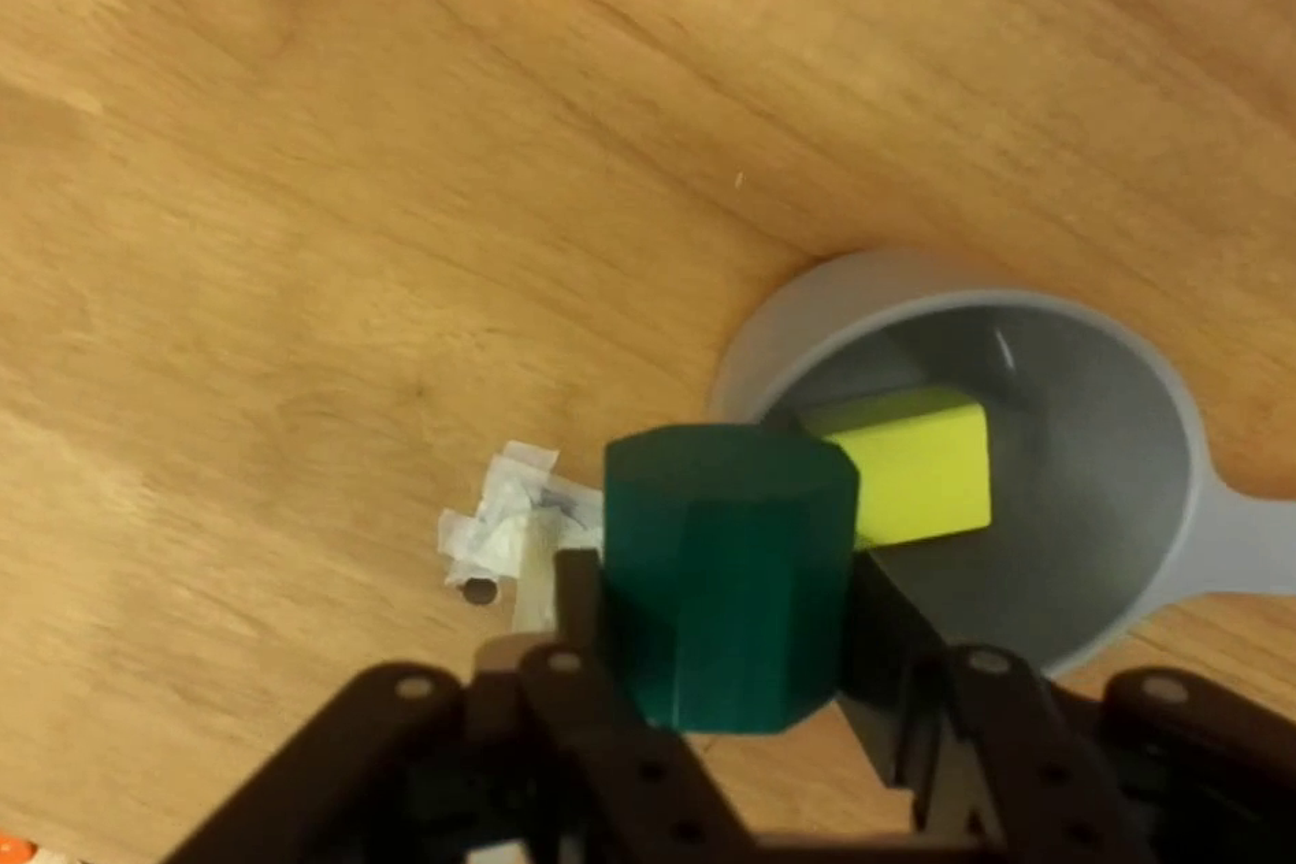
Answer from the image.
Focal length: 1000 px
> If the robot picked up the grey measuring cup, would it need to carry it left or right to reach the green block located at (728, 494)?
Left
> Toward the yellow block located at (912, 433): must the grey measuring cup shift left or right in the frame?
Left
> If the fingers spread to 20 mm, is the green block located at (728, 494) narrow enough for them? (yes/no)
No
